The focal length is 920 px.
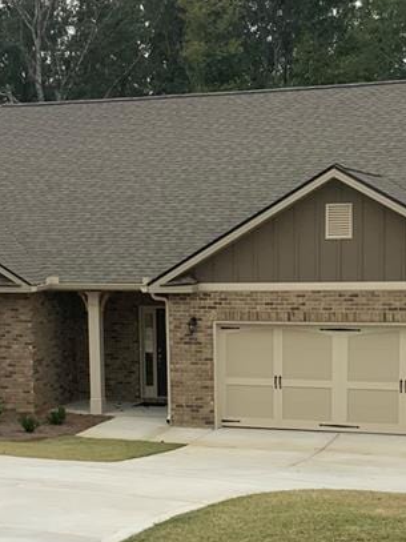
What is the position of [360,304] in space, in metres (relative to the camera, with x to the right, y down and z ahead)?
(2.63, 0.56, 15.50)

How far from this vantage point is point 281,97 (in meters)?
23.0

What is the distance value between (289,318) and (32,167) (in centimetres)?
926

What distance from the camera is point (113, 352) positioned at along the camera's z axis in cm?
1926

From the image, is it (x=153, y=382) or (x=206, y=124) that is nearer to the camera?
(x=153, y=382)

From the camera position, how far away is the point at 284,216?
15931mm

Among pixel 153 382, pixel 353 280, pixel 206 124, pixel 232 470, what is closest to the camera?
pixel 232 470

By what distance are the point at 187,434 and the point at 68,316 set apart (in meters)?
4.51

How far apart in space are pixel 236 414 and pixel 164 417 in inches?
69.1

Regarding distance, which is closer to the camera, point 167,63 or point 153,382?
point 153,382

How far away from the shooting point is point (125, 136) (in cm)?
2295

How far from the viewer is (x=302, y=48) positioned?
42.1 metres

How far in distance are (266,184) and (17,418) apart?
705cm

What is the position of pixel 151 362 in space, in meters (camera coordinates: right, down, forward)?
(-1.08, 1.91, 19.11)

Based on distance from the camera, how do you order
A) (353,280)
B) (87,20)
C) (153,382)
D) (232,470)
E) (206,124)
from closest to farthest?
(232,470) → (353,280) → (153,382) → (206,124) → (87,20)

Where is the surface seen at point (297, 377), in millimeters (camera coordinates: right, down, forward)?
(1650, 1861, 16117)

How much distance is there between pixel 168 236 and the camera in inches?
742

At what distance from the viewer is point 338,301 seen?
51.2 ft

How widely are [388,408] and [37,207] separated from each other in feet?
30.9

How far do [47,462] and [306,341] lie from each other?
547 centimetres

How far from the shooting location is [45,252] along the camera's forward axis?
18.9 meters

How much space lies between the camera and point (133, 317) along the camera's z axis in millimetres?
19113
